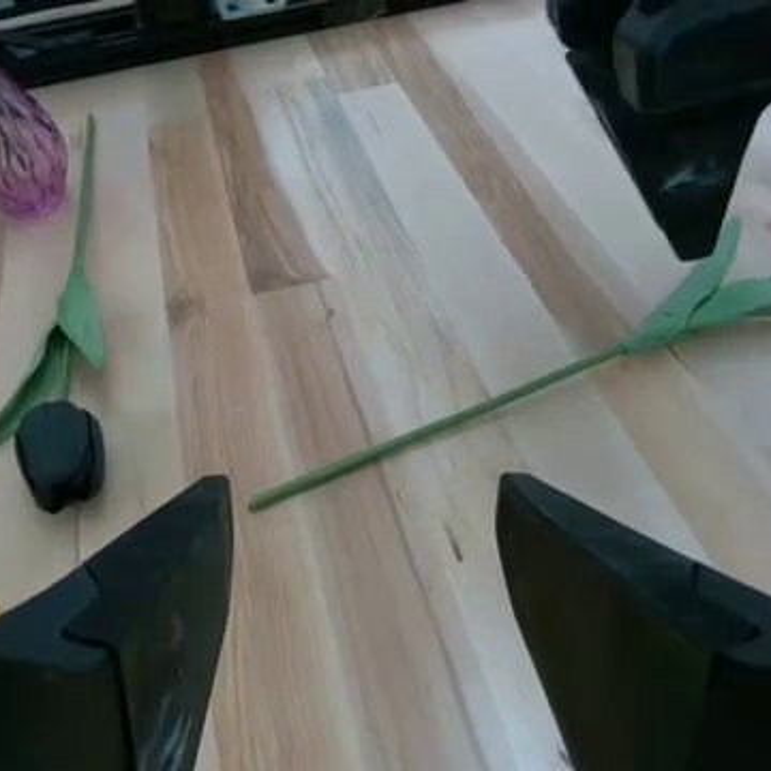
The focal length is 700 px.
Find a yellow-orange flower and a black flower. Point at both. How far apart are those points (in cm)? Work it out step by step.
Yellow-orange flower: at (527, 386), depth ~ 29.0 cm
Black flower: at (54, 448), depth ~ 26.4 cm
Gap in the image plane ~ 19.0 cm
Depth gap = 29.0 - 26.4 = 2.6 cm
Distance = sqrt(gap in the image plane**2 + depth gap**2) = sqrt(19.0**2 + 2.6**2) = 19.2 cm
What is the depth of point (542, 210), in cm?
36.9
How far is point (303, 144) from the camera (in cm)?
43.7
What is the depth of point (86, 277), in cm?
37.4
